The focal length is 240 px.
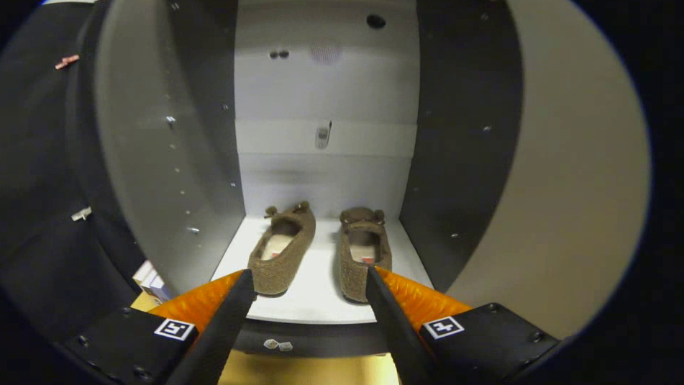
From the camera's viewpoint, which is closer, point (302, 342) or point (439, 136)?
point (439, 136)

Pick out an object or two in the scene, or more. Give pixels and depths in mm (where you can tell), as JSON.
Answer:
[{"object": "black cloth wall", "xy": [32, 183]}, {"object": "pale back panel", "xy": [326, 111], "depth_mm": 402}, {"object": "yellowish floor", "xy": [291, 384]}]

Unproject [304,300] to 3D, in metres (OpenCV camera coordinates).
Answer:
(-0.048, 0.177, 0.300)

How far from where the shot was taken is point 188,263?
24.9cm

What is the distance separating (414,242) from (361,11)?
51.0 centimetres

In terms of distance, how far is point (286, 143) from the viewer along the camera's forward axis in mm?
424

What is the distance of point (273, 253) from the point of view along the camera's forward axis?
0.359 meters

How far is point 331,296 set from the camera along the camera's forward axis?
31.4 cm

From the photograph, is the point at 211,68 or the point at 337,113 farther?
the point at 337,113

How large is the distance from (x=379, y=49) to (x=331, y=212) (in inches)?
15.40

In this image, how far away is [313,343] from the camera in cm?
39.1

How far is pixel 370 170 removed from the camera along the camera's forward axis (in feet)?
1.513

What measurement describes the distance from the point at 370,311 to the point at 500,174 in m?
0.256

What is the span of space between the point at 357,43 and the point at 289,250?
1.357ft

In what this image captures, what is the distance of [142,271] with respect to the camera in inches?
14.01

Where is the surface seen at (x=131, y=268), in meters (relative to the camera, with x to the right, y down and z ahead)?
(-0.929, 0.426, 0.697)

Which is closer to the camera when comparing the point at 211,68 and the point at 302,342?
the point at 211,68

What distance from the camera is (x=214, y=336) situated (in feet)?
0.227
